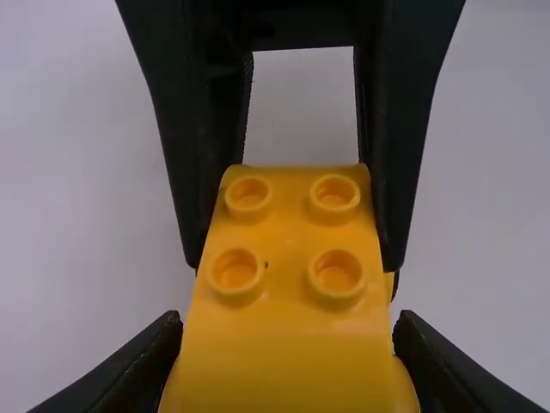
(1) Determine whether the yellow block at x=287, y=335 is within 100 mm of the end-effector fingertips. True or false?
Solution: True.
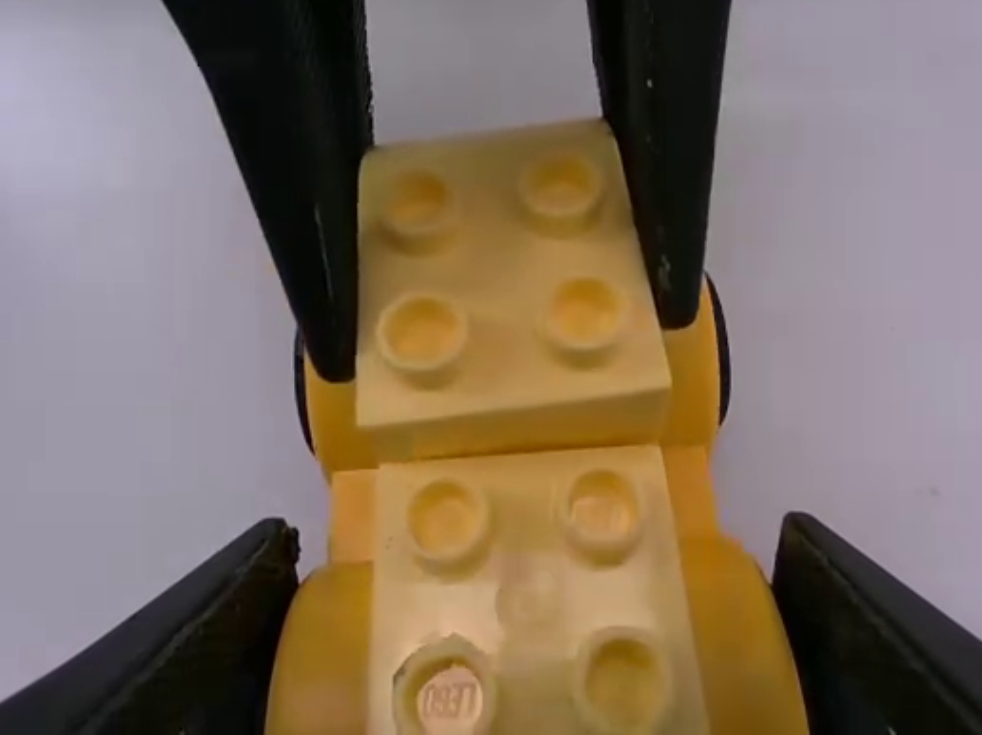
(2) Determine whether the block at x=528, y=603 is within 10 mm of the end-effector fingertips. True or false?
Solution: False.
